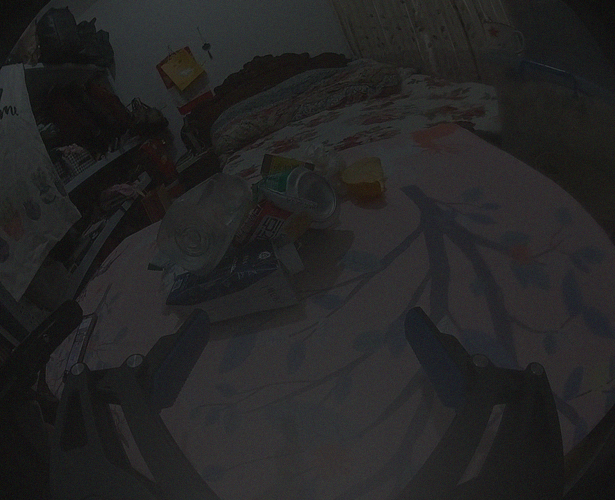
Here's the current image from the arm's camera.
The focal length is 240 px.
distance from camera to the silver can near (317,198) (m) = 0.22
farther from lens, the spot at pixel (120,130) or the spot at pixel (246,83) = spot at pixel (246,83)
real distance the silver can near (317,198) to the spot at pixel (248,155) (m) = 0.98
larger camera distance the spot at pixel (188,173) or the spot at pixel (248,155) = spot at pixel (188,173)
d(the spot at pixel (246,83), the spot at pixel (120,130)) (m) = 1.25
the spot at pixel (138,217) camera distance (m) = 1.44
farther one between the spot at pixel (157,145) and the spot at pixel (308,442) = spot at pixel (157,145)
